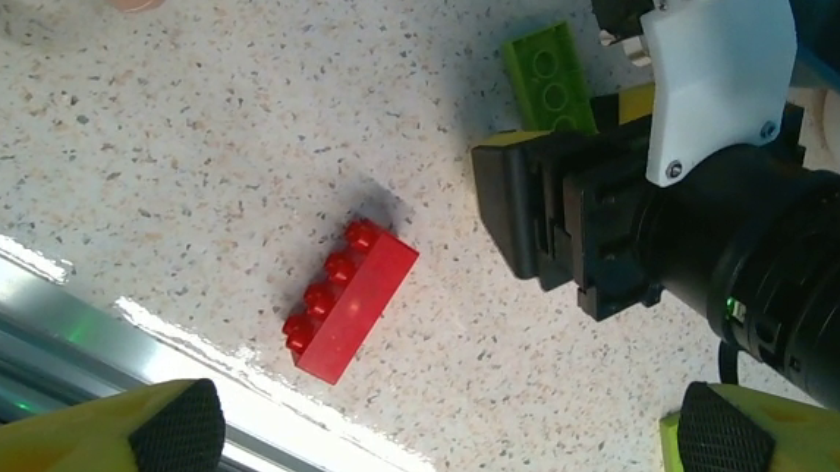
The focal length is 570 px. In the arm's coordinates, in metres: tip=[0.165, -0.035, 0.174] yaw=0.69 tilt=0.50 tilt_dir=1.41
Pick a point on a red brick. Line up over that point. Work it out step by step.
Red brick: pixel (348, 302)
Spot straight below the gripper: (305, 228)
Gap right in the picture ≈ 0.012 m
Gap up in the picture ≈ -0.025 m
Picture right, in the arm's axes = (cos(yaw), sin(yaw)) = (cos(0.69), sin(0.69)) = (0.771, 0.637)
Picture up, in the arm's axes = (-sin(yaw), cos(yaw)) = (-0.637, 0.771)
Move = gap right × picture right + gap up × picture up = 0.012 × (0.771, 0.637) + (-0.025) × (-0.637, 0.771) = (0.025, -0.012) m
New position = tip + move = (0.165, -0.035) + (0.025, -0.012) = (0.190, -0.047) m
Distance to move = √(0.025² + (-0.012)²) = 0.028 m
Lined up before moving (within 0.02 m)? 0.028 ≥ 0.02, so no
